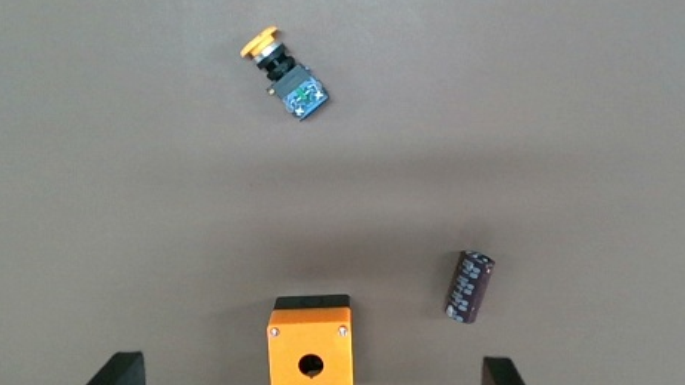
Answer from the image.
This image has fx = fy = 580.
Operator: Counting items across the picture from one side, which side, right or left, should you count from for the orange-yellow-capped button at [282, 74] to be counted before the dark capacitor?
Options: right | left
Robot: left
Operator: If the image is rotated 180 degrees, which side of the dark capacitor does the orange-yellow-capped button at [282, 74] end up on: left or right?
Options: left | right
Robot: right
